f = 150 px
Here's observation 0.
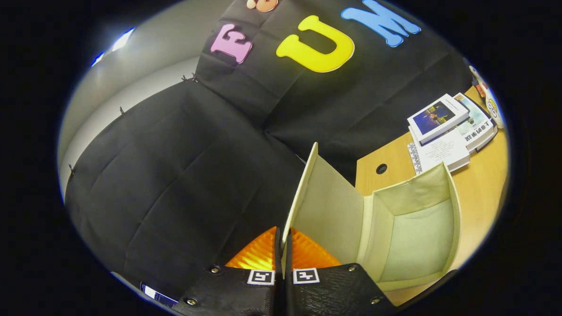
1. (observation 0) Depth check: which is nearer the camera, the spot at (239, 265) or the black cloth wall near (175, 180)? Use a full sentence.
Weighing the spot at (239, 265) against the black cloth wall near (175, 180) for camera distance, the nearer is the spot at (239, 265).
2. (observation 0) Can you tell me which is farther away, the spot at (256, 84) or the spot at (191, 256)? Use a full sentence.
Out of the spot at (256, 84) and the spot at (191, 256), the one further from the camera is the spot at (256, 84).
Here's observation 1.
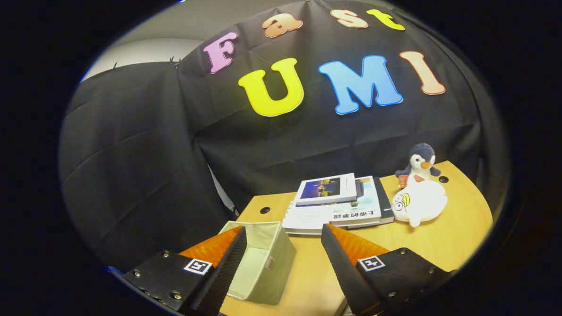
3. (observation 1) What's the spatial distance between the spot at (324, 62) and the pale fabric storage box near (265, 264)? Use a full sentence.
The Euclidean distance from the spot at (324, 62) to the pale fabric storage box near (265, 264) measures 87 cm.
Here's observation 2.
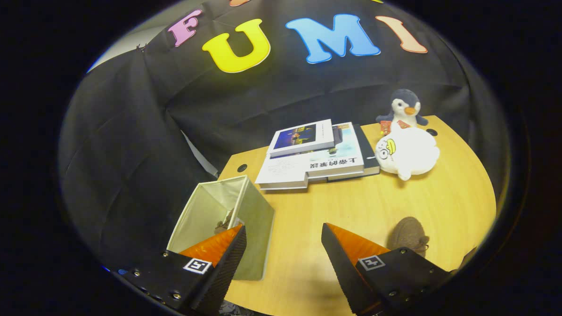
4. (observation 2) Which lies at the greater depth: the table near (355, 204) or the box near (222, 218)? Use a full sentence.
Between the table near (355, 204) and the box near (222, 218), the one lying at greater depth is the box.
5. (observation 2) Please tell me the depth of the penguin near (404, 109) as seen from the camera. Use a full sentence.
The distance between the lens and the penguin near (404, 109) is 32 cm.
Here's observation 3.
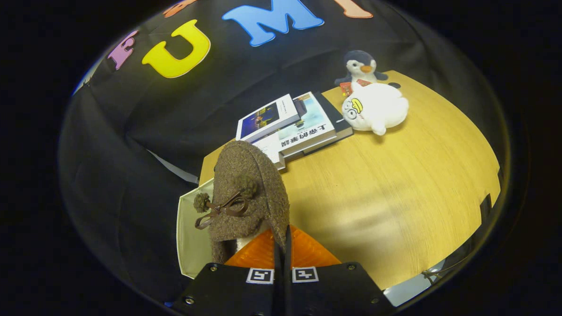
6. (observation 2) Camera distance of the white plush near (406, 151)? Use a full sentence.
From where the picture was taken, the white plush near (406, 151) is about 29 cm away.
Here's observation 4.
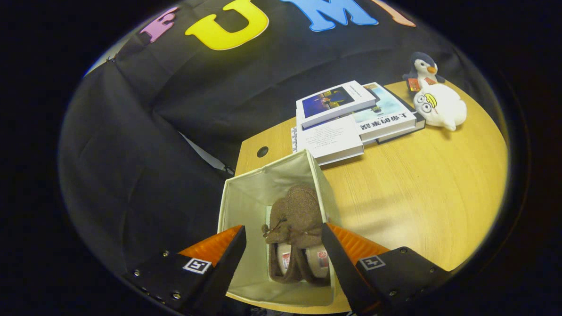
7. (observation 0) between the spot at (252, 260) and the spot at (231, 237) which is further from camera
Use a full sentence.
Of the two, the spot at (252, 260) and the spot at (231, 237), the farther is the spot at (231, 237).
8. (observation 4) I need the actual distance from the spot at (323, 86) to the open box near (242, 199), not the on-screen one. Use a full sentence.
Between the spot at (323, 86) and the open box near (242, 199), the distance is 60 cm.
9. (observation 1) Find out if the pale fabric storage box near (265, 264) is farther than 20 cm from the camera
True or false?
true
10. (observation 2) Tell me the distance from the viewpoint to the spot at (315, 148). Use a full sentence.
The distance from the camera to the spot at (315, 148) is 48 cm.
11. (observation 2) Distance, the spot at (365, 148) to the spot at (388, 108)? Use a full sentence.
The straight-line distance between the spot at (365, 148) and the spot at (388, 108) is 37 cm.
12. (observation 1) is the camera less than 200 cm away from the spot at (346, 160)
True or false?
true
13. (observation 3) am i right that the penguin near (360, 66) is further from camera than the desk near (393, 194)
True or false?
true
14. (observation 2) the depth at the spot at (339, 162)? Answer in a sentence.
The camera's distance to the spot at (339, 162) comes out to 40 cm.
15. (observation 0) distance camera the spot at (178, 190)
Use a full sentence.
From the look of it, the spot at (178, 190) is 57 cm from the camera.
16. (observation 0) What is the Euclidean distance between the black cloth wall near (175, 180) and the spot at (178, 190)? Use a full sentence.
The segment joining the black cloth wall near (175, 180) and the spot at (178, 190) has a length of 5 cm.
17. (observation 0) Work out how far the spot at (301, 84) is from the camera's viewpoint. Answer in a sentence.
The camera's distance to the spot at (301, 84) comes out to 69 cm.
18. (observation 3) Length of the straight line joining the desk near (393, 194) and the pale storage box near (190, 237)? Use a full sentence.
Measured point to point, the desk near (393, 194) and the pale storage box near (190, 237) are 52 cm apart.
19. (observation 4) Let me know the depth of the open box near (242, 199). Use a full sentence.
The open box near (242, 199) has a depth from the camera of 33 cm.
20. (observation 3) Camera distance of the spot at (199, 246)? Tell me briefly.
The depth of the spot at (199, 246) is 32 cm.
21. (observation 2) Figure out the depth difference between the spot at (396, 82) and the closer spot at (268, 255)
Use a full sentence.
The spot at (396, 82) sits deeper in the scene than the spot at (268, 255), by 15 cm.
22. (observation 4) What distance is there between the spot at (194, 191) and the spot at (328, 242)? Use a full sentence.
The 3D distance between the spot at (194, 191) and the spot at (328, 242) comes to 85 cm.
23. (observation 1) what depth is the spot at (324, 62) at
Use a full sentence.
From the lens, the spot at (324, 62) is about 58 cm away.
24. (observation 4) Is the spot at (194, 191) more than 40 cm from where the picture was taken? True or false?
true
